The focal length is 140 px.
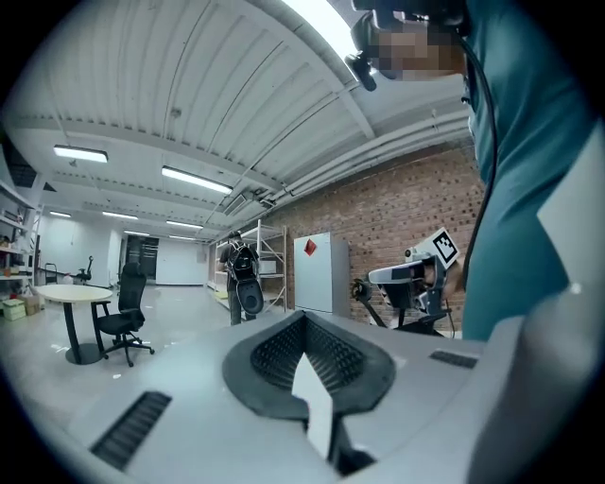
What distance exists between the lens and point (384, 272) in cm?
23.0

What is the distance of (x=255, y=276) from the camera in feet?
5.27

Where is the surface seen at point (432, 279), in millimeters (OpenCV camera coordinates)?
(231, 68, 198)

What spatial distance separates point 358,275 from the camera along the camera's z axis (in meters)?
1.62

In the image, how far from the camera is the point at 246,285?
4.994ft

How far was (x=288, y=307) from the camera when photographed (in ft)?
7.07

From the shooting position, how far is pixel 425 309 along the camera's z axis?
0.658 feet

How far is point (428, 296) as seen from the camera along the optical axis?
0.20 meters

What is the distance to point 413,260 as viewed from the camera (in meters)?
0.25

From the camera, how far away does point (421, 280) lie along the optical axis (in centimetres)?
21.8

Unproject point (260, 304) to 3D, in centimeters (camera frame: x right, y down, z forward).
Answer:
(-49.7, 75.0, 156.6)
